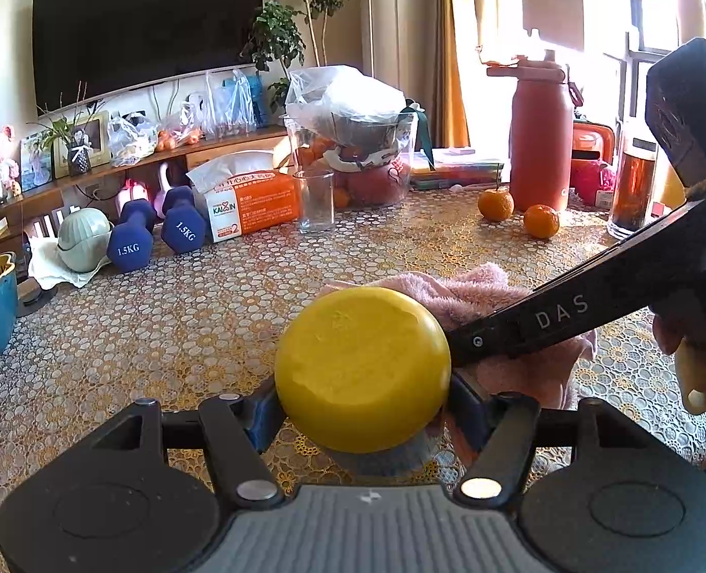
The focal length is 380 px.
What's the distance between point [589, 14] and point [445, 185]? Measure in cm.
The distance is about 215.9cm.
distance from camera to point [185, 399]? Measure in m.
Its depth is about 0.248m.
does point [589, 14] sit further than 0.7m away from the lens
Yes.
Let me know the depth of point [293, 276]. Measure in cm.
Roughly 40.1cm.
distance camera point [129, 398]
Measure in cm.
Roughly 24.7cm from the viewpoint.
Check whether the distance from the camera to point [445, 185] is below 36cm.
No.
